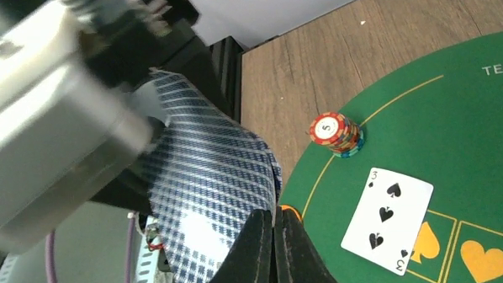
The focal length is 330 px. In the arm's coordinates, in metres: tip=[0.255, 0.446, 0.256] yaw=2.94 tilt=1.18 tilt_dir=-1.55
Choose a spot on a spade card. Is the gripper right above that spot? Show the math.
Spade card: pixel (382, 232)
Where the gripper would land: (273, 228)
Gap right in the image ≈ -0.009 m, ignoring height (the point only appears right of the landing spot because of the viewpoint)
Gap up in the image ≈ 0.071 m
Image right, in the arm's axes = (cos(yaw), sin(yaw)) = (cos(2.94), sin(2.94)) = (-0.980, 0.200)
Image up, in the arm's axes = (-sin(yaw), cos(yaw)) = (-0.200, -0.980)
Move = gap right × image right + gap up × image up = -0.009 × (-0.980, 0.200) + 0.071 × (-0.200, -0.980) = (-0.005, -0.071) m
New position = tip + move = (0.255, 0.446) + (-0.005, -0.071) = (0.250, 0.375) m
Distance to move = √((-0.005)² + (-0.071)²) = 0.071 m
Lined up (within 0.02 m)? 0.071 ≥ 0.02, so no
